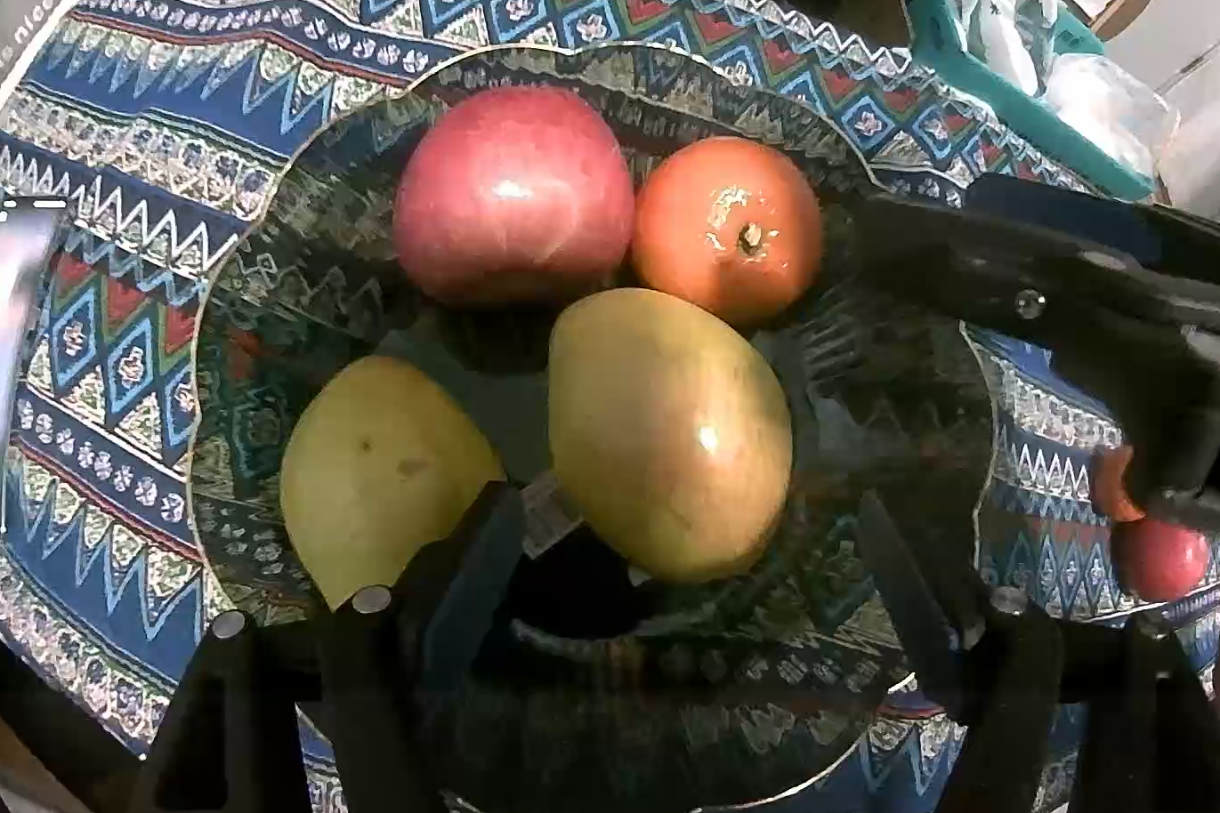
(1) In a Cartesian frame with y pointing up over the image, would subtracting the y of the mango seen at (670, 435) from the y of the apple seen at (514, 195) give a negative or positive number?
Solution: Positive.
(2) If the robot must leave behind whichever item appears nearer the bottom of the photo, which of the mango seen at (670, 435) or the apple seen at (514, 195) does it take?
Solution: The apple.
